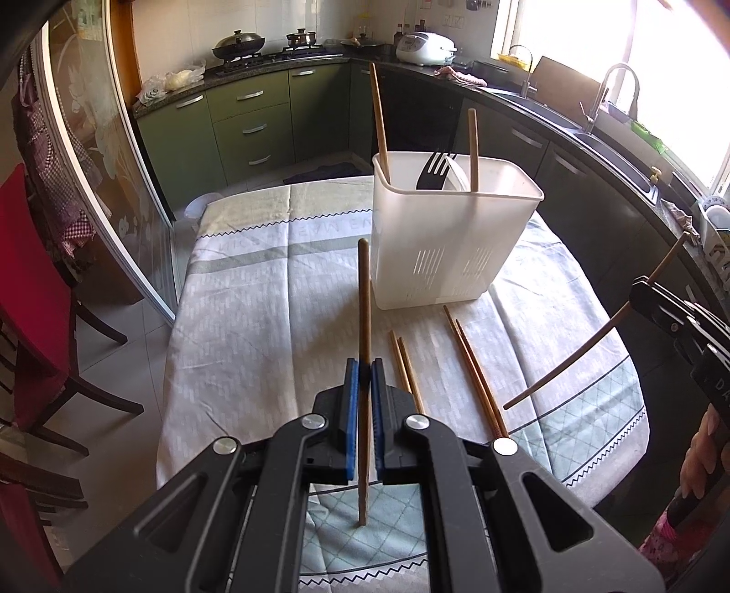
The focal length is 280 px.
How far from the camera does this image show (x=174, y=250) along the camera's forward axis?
4.232 ft

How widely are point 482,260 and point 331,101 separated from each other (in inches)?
66.19

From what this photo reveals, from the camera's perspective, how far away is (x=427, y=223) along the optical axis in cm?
20.2

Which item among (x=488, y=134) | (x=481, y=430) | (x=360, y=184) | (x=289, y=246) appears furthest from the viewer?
(x=488, y=134)

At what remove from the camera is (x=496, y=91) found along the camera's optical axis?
0.844 metres

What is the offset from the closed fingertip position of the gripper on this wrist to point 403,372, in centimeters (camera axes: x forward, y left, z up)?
(13.1, -3.9, -3.6)

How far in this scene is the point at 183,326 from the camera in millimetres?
281

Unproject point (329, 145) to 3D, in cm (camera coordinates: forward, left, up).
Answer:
(168.7, 22.7, 104.0)

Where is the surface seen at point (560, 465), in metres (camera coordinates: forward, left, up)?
(0.203, -0.209, -0.176)

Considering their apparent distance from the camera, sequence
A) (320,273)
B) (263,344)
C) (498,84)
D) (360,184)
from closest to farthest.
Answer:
(263,344) → (320,273) → (360,184) → (498,84)

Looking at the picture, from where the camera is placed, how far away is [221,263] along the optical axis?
0.339 metres

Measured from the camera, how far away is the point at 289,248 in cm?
35.6

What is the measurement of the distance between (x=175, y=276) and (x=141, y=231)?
36.9 centimetres

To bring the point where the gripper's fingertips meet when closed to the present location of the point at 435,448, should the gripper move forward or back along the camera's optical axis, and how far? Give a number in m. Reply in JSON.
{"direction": "back", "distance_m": 0.063}

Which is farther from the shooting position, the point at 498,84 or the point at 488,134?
the point at 498,84

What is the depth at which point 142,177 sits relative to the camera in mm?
992

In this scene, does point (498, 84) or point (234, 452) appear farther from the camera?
point (498, 84)

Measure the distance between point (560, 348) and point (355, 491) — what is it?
11.22 inches

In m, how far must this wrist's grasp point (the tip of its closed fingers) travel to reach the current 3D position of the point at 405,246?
0.125

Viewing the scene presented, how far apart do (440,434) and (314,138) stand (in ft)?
6.182

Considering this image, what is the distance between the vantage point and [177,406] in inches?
8.96

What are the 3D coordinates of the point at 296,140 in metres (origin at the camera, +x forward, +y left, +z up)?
(1.532, 0.415, 0.997)

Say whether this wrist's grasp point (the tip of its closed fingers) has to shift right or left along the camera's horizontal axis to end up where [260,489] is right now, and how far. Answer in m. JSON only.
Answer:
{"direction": "left", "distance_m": 0.023}

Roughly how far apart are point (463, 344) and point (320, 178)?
1.649 meters

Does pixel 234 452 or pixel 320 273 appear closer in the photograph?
pixel 234 452

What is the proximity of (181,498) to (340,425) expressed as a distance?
5.2 centimetres

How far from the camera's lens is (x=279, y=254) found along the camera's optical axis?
1.147ft
